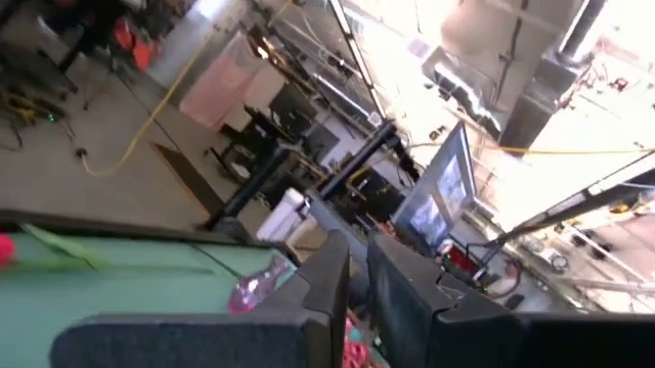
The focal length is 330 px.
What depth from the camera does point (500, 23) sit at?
2.963 m

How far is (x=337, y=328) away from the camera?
66mm

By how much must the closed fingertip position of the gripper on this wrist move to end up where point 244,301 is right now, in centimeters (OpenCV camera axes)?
(-13.9, 15.1, 38.4)

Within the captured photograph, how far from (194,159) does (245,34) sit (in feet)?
8.219

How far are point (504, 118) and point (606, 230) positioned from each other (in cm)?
181.5

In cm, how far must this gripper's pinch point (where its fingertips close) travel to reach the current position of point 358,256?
102.1

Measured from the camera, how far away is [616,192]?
2.567m

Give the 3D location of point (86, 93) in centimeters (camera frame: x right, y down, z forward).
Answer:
(-235.0, -90.2, 315.8)

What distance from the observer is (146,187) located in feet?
8.326

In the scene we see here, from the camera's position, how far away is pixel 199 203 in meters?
2.997

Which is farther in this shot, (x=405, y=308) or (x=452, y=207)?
(x=452, y=207)

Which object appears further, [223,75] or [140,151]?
[223,75]

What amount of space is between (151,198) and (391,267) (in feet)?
9.008

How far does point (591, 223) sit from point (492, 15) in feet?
8.692

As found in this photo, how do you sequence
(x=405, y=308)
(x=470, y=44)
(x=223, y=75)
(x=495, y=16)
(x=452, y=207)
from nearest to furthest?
(x=405, y=308), (x=452, y=207), (x=495, y=16), (x=470, y=44), (x=223, y=75)

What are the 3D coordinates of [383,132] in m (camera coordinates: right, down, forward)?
(0.201, -0.209, 1.264)

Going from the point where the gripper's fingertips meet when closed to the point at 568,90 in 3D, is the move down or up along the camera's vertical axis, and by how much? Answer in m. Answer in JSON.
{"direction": "up", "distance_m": 0.761}

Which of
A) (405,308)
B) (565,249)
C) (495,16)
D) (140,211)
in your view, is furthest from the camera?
(565,249)

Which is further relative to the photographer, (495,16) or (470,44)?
(470,44)

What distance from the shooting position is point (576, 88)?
2.698m

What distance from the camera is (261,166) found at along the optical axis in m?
2.615

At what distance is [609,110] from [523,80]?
0.877 m

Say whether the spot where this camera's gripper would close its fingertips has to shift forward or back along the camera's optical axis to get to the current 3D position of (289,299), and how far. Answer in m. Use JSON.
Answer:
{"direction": "back", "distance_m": 0.047}

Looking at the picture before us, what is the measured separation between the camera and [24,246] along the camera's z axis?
331mm

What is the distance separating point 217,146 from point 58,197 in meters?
3.368

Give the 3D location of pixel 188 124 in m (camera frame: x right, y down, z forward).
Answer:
(-2.164, -0.962, 5.047)

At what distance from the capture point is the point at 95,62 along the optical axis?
3881mm
